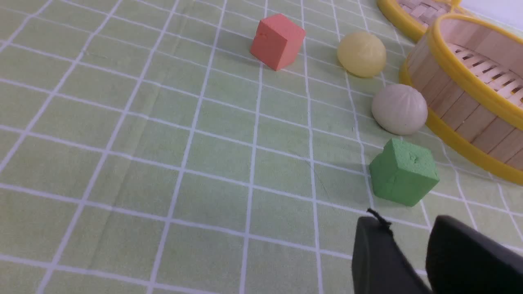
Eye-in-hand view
(1) Check whether the off-white bun measures more than 3 centimeters from side to side. Return JSON.
Solution: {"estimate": true}
(2) How far does the camera sit from the basket (centimetres)? Return JSON.
Solution: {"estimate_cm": 35}
(3) How wide must the gripper open to fit around the green cube (centimetres)? Return JSON.
Solution: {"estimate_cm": 5}
(4) So how far away from us is the green cube in this picture (centimetres)? Return JSON.
Solution: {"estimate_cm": 27}
